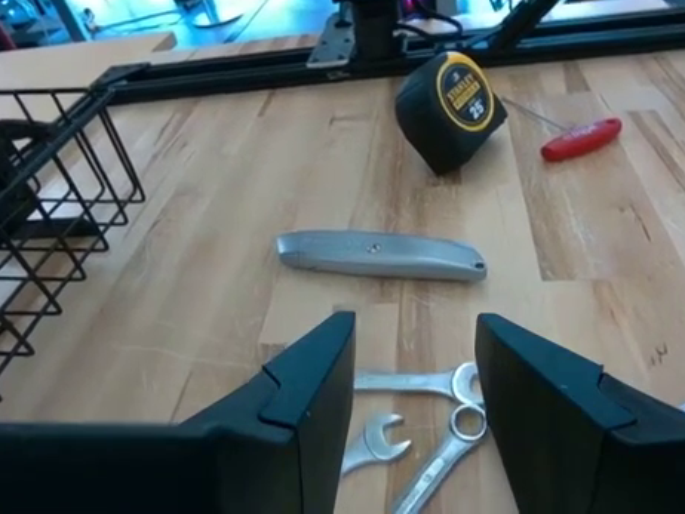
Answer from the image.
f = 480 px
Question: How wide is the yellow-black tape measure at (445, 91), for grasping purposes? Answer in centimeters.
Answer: I'd estimate 8.2 centimeters.

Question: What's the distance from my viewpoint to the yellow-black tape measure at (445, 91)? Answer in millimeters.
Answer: Maybe 366 millimeters.

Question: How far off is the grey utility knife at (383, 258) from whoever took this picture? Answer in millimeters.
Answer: About 316 millimeters from the camera.

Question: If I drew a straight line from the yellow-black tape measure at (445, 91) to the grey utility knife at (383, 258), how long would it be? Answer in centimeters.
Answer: 14.5 centimeters

